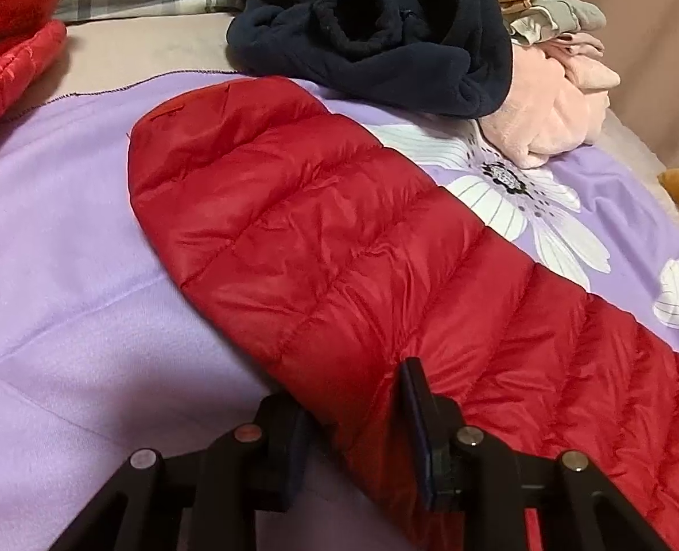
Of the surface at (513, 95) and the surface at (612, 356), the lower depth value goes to the surface at (612, 356).
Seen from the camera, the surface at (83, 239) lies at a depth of 11.2 centimeters.
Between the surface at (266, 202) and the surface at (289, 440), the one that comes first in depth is the surface at (289, 440).
